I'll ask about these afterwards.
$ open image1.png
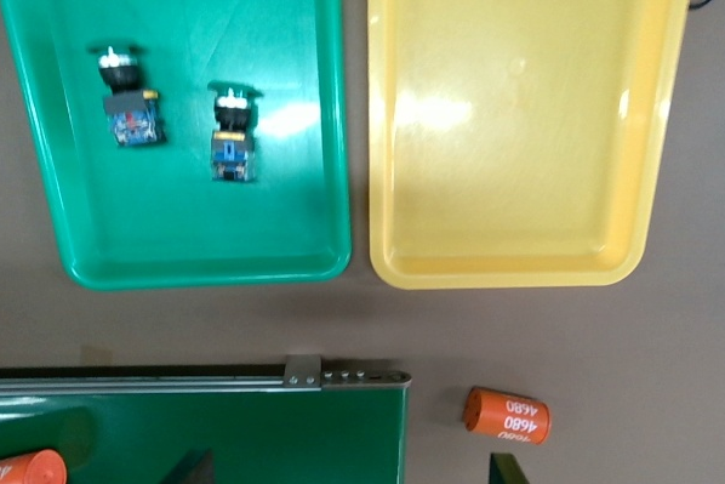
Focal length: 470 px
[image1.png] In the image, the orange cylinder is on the right.
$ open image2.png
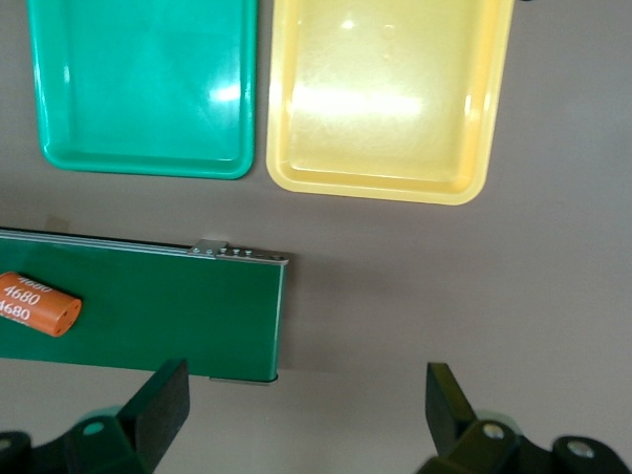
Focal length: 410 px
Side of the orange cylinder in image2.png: left.
